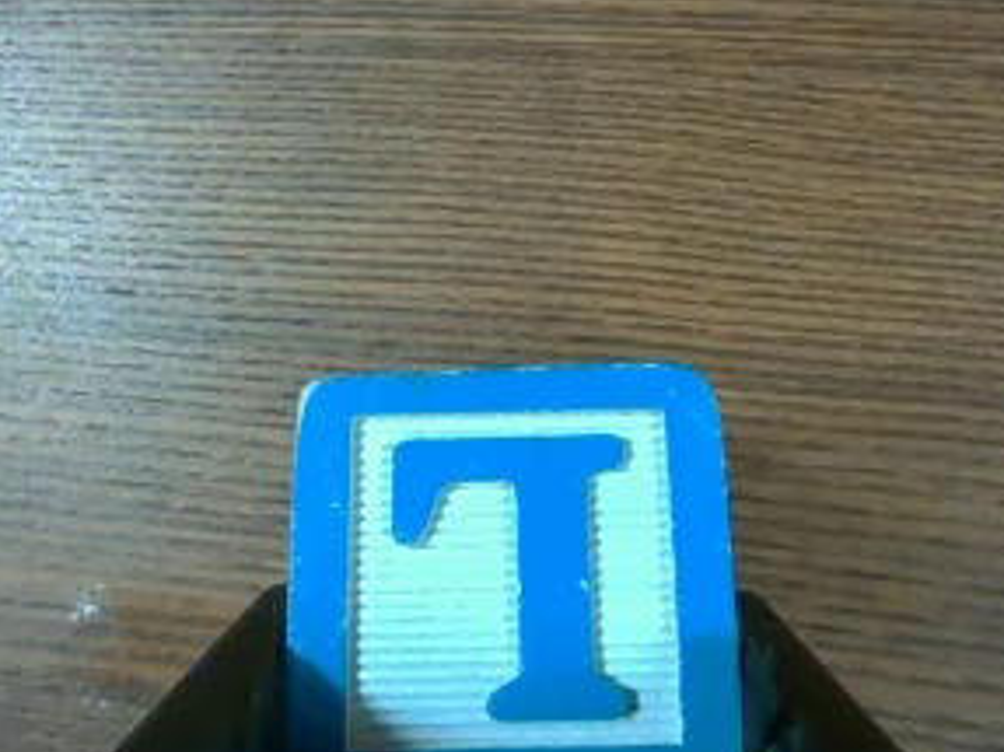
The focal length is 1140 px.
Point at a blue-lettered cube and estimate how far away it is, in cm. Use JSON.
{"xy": [512, 683], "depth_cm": 7.9}
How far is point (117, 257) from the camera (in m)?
0.182
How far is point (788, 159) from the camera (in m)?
0.173
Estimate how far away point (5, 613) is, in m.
0.176
